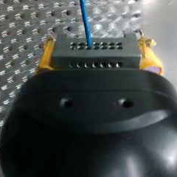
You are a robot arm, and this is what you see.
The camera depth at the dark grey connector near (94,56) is 117 mm.
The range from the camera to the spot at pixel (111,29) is 297 mm.
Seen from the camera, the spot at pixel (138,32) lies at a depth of 300 mm.
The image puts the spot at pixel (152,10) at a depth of 296 mm.
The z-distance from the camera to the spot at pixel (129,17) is 296 mm.
